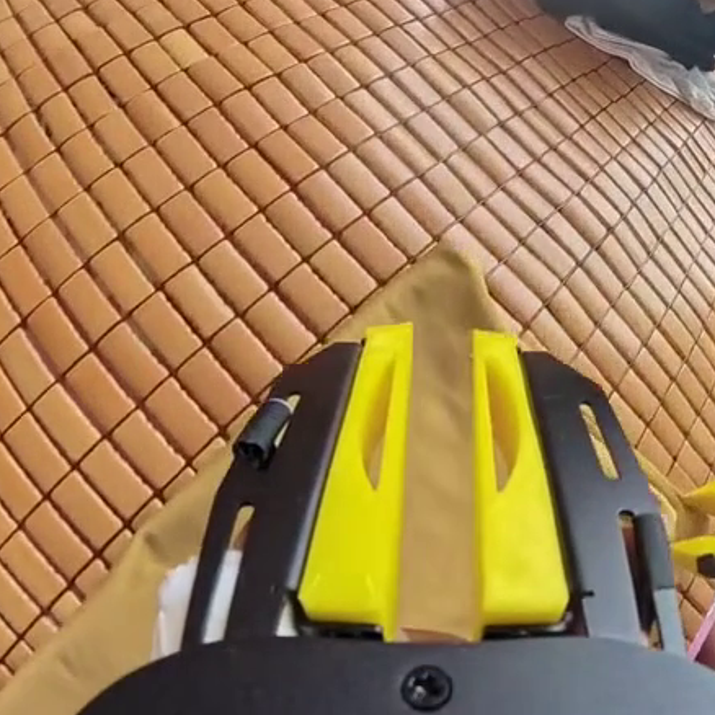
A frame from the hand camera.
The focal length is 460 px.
the point at 446,425 vs the point at 467,696 nearer: The point at 467,696
the point at 710,229 vs the point at 178,299 nearer: The point at 178,299
the point at 279,286 vs the point at 586,150 nearer: The point at 279,286
sensor-to-point at 684,493 distance: 26.4 cm
true distance the point at 684,493 to the point at 710,229: 24.7 cm
